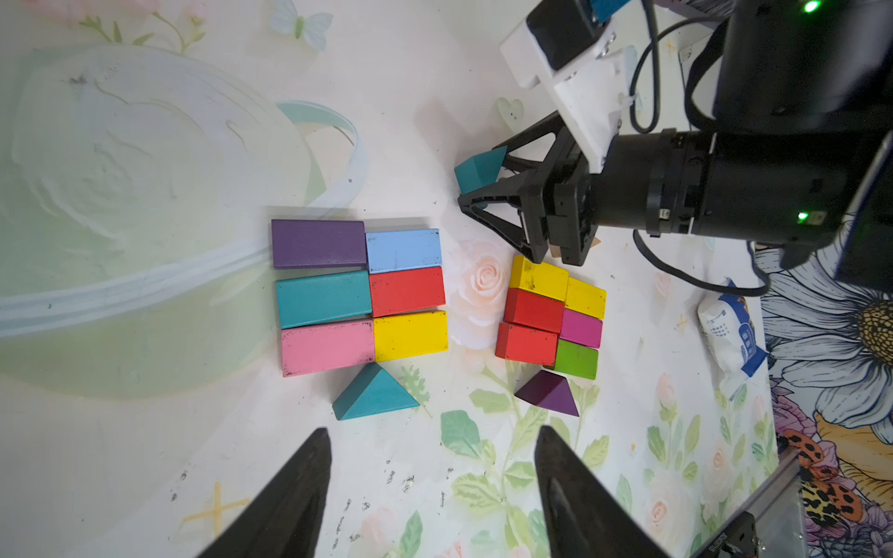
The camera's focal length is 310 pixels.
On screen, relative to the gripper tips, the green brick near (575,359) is higher.
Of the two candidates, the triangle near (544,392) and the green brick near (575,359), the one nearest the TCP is the triangle.
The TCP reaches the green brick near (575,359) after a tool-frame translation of 5 inches to the right, 5 inches down and 7 inches forward.
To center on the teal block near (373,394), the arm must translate left.
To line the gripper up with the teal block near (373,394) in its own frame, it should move 2 inches to the left and 3 inches down.
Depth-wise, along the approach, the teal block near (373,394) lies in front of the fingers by 4 inches.
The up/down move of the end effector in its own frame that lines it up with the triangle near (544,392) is 5 inches down.
